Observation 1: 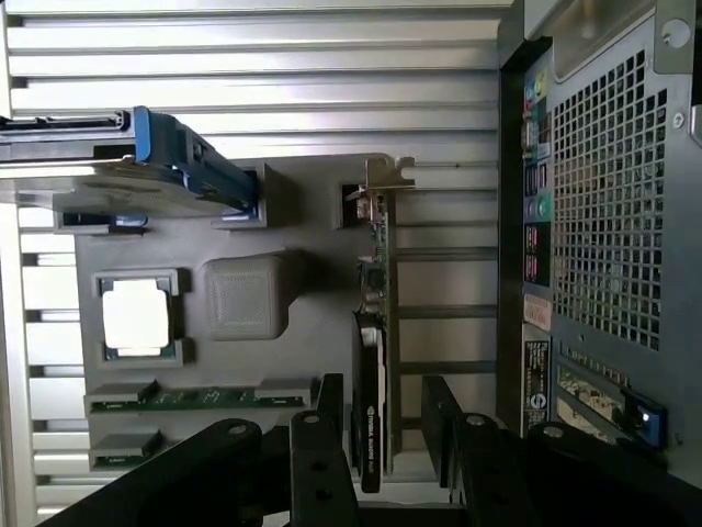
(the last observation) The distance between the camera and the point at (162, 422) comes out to 297 mm.
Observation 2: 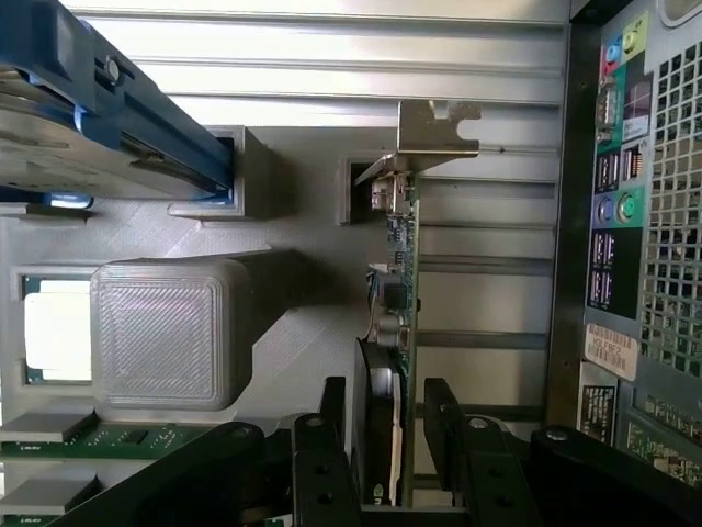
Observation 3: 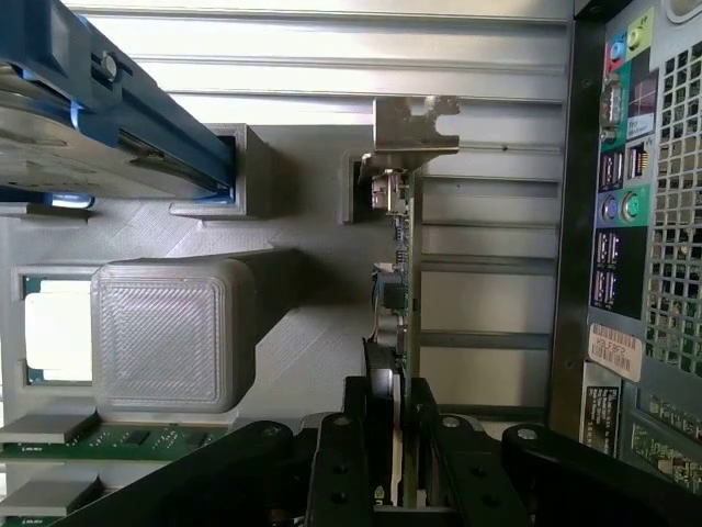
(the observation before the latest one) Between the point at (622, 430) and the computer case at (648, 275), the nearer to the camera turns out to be the computer case at (648, 275).
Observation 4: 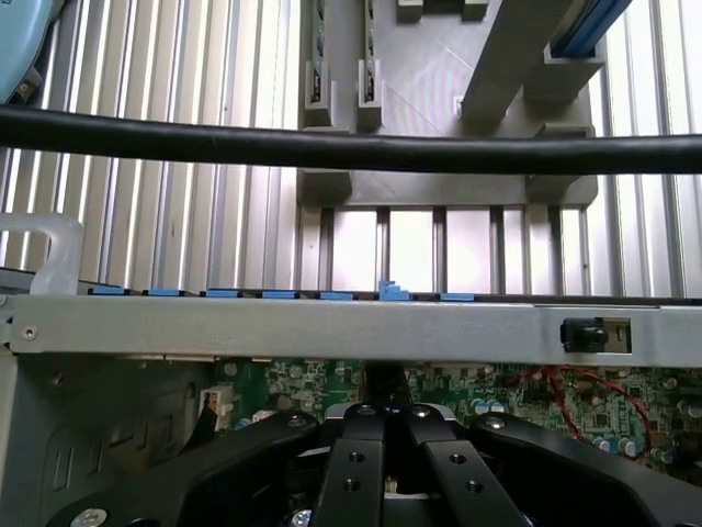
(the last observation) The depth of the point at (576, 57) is 269 mm.
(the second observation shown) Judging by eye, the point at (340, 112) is 222 mm from the camera.
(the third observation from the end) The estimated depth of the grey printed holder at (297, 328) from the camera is 222 mm.
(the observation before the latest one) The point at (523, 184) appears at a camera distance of 221 mm.
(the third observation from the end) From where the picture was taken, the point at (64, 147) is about 112 mm away.
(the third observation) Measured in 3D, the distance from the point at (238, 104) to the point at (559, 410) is 223 mm.
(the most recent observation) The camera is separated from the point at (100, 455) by 172 mm.
